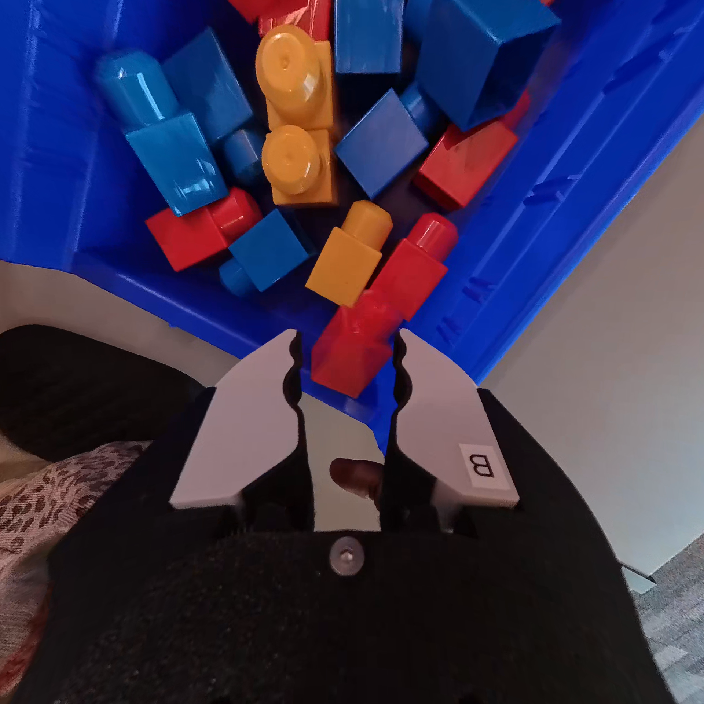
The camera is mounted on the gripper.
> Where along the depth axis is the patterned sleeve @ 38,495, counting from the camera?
20 cm.
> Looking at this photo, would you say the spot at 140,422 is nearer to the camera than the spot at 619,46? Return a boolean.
False
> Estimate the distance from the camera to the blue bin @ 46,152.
13 cm.
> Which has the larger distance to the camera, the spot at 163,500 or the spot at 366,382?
The spot at 366,382.
